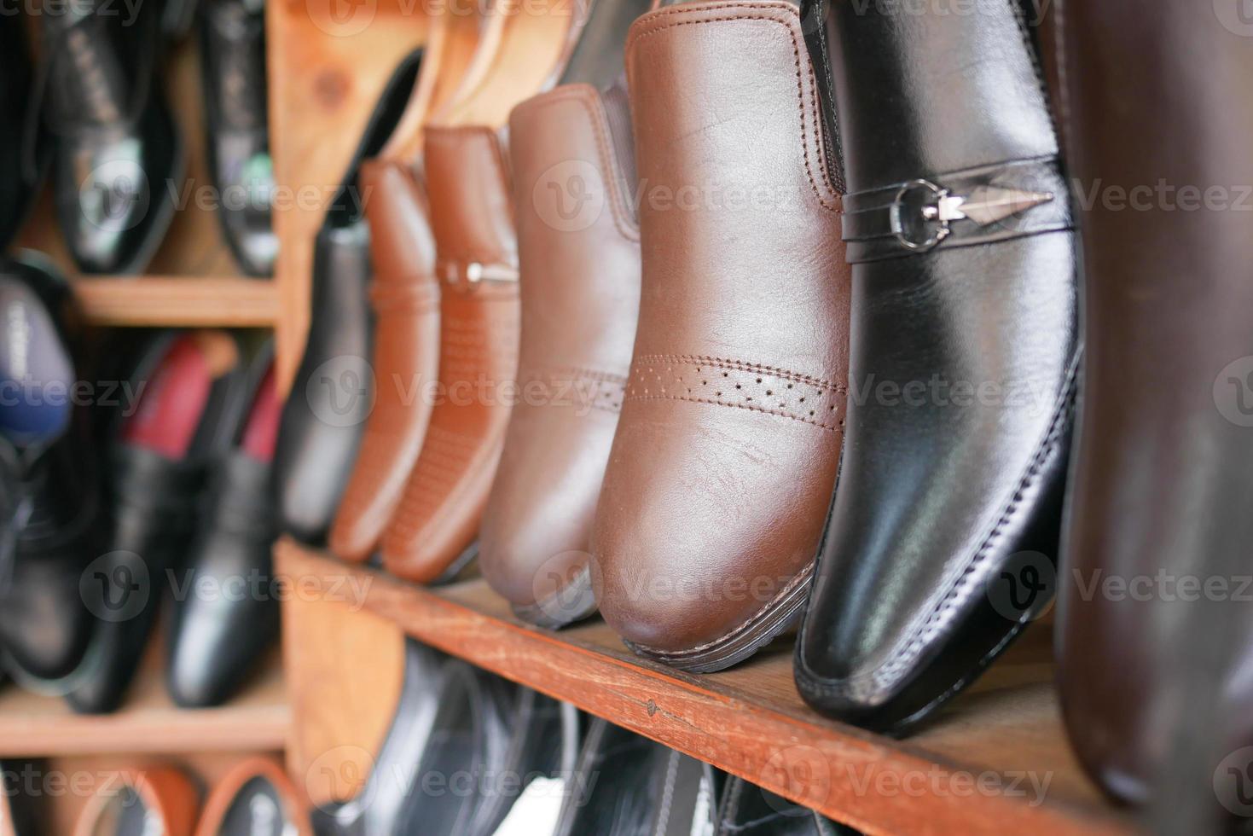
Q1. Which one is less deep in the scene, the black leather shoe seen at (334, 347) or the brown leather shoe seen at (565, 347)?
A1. the brown leather shoe

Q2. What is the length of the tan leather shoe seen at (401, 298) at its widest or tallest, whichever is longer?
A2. 264 mm

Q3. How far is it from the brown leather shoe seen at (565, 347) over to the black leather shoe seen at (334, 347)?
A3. 241 mm

